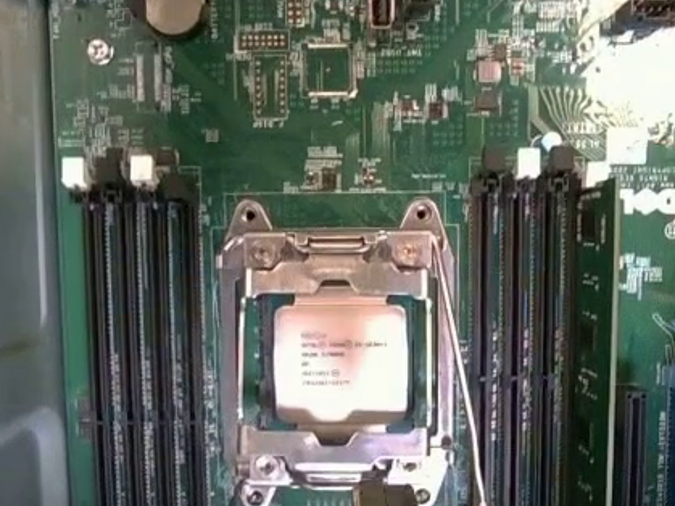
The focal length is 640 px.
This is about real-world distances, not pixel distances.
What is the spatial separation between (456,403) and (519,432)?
0.023 meters

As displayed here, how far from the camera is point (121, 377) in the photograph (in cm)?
20.6

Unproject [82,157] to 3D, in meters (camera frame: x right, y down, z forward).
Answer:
(-0.083, -0.031, 0.208)

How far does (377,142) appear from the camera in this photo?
20.9cm

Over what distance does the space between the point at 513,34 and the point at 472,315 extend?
0.298 ft

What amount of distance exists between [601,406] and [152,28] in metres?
0.179

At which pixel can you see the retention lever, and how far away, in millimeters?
(469,411), 206 millimeters

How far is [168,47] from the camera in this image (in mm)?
209

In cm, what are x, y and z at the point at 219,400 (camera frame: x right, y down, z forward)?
(-3.9, 4.9, 20.8)

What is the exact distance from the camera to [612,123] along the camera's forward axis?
0.209 meters

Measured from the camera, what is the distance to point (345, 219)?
0.209 meters

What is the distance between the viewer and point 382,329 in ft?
0.654

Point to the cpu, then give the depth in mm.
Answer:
(339, 363), 201 mm

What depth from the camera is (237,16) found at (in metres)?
0.209

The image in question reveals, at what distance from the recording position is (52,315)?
0.669 ft

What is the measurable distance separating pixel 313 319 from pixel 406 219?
1.75 inches
